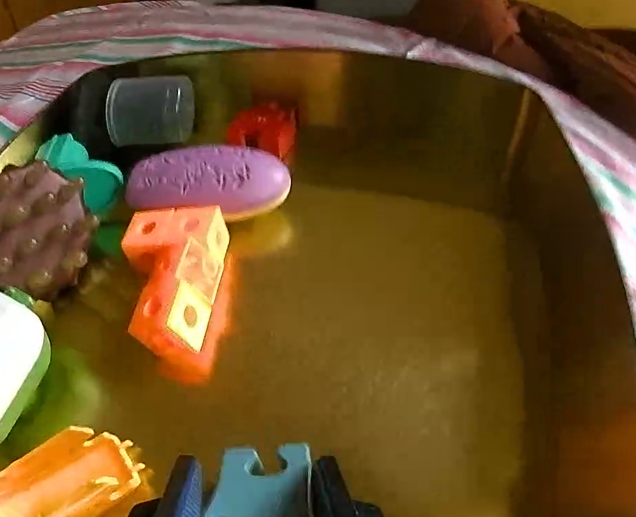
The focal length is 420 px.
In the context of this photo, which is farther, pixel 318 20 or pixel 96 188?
pixel 318 20

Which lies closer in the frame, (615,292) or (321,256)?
(615,292)

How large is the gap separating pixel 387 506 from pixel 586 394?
8.0 cm

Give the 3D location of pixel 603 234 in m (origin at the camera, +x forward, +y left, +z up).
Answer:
(0.129, -0.104, 0.015)

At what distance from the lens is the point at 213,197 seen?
0.576ft

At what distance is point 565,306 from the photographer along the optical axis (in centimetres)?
15.3

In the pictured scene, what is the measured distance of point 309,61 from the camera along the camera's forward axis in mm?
224

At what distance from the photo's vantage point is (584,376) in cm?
12.5

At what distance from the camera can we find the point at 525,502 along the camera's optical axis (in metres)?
0.118

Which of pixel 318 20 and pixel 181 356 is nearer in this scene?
pixel 181 356

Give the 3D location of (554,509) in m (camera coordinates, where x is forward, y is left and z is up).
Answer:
(0.113, -0.088, -0.080)

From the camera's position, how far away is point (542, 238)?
0.608 ft

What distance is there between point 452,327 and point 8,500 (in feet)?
0.597

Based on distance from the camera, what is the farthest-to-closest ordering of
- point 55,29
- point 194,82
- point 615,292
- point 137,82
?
1. point 55,29
2. point 194,82
3. point 137,82
4. point 615,292

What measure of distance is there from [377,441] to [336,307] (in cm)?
5.7

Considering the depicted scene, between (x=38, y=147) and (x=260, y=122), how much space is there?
130 millimetres

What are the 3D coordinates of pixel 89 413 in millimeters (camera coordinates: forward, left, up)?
(136, 87, -57)

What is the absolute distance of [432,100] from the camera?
225 millimetres

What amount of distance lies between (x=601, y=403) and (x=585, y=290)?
0.149ft

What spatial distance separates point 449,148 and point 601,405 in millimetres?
172

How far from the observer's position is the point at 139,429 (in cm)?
13.4

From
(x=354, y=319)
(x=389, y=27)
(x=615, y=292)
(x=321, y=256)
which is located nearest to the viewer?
(x=615, y=292)

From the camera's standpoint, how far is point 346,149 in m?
0.238
